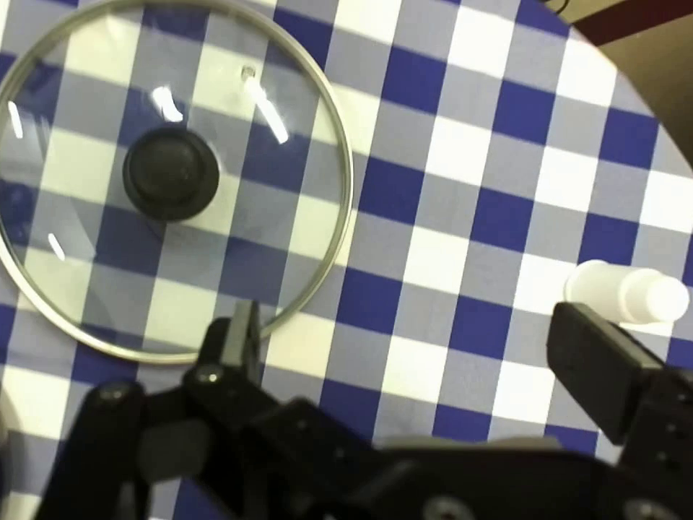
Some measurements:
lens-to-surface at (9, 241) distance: 34.9 centimetres.
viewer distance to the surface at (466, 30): 40.4 centimetres.
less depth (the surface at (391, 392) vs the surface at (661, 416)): The surface at (661, 416).
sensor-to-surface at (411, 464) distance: 8.1 centimetres.
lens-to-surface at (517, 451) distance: 9.8 centimetres.
